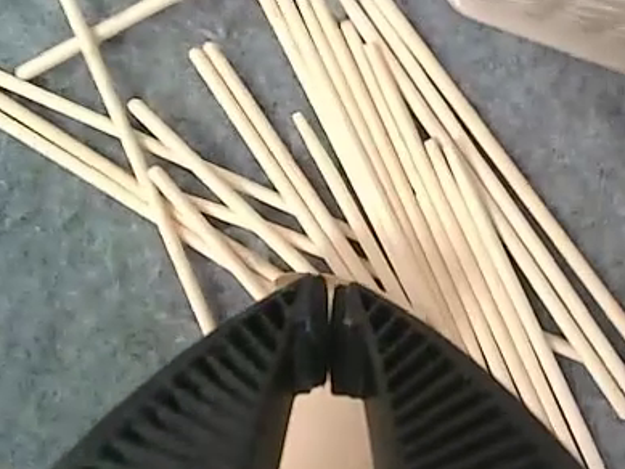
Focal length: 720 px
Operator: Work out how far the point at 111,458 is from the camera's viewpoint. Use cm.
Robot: It's 9 cm away.
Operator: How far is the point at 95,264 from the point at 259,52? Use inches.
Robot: roughly 4 in
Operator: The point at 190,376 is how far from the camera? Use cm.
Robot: 11 cm.
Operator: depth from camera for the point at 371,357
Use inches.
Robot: The camera is 5 in from the point at 371,357.
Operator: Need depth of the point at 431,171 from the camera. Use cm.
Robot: Looks like 26 cm.
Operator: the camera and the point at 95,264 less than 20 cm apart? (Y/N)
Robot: N
